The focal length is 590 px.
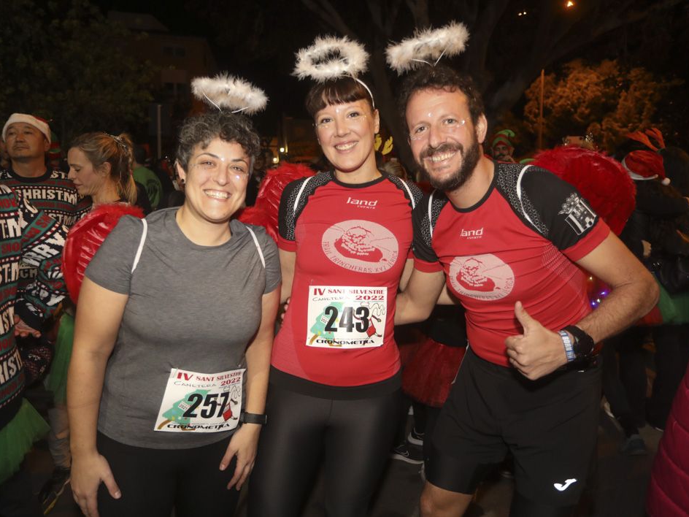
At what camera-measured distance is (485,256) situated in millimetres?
2488

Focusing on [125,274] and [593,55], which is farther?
[593,55]

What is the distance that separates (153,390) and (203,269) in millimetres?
480

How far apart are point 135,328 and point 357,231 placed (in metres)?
1.07

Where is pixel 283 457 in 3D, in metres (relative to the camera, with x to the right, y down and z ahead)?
(-0.27, 0.88, 2.61)

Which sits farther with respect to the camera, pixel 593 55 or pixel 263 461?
pixel 593 55

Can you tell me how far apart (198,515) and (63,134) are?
93.1 feet

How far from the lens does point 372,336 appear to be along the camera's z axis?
2.69 metres

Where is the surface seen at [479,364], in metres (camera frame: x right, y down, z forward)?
(0.63, 0.49, 2.74)

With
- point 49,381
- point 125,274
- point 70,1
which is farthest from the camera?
point 70,1

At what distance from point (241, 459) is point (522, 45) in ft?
50.8

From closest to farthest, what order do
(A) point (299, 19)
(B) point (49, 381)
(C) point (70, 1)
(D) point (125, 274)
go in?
(D) point (125, 274), (B) point (49, 381), (A) point (299, 19), (C) point (70, 1)

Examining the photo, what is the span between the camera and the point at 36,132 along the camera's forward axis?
453 centimetres

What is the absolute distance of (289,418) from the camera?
8.67ft

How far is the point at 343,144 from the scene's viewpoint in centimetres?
280

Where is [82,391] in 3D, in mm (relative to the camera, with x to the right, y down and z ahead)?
(-938, 475, 2102)

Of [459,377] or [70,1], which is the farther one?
[70,1]

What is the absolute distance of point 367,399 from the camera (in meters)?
2.67

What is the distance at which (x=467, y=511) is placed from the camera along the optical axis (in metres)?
3.76

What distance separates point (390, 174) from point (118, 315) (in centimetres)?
152

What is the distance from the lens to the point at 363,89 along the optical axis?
2.89 m

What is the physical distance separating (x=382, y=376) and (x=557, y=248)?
0.96 metres

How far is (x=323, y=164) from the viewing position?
4854 millimetres
